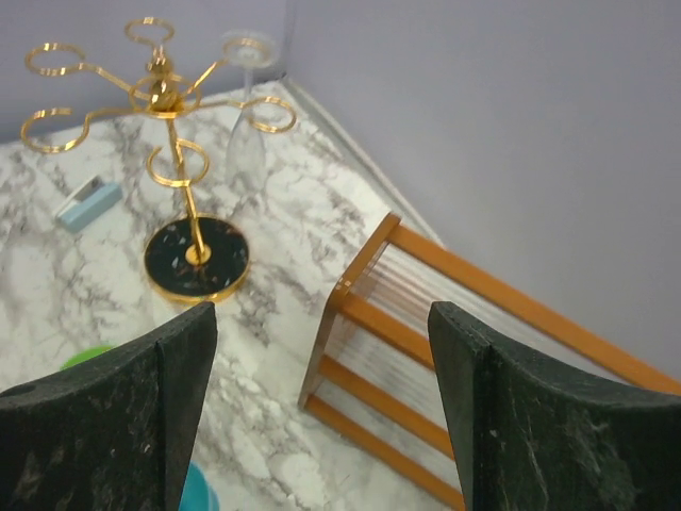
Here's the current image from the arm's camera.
Tell me whether the surface at column 295, row 201 is closer to the camera than the surface at column 236, row 275.
no
How far is the surface at column 592, row 342 to the surface at column 513, row 210? Roughly is fine.
32 cm
The surface at column 604, row 193 is how far from the camera? Roughly is fine.
49 cm
Estimate depth: the surface at column 513, row 210. Roughly is fine.
61 cm
From the camera, how far is the surface at column 449, row 174? Roughly is fine.
69 cm
If you measured straight from the surface at column 295, row 201 to the surface at column 236, row 275 with a ruler, what would you get? Roughly is fine.
19 cm
If I drew a straight line from the surface at column 604, row 193 to the surface at column 55, row 252, how long would it be? Roughly is fine.
75 cm
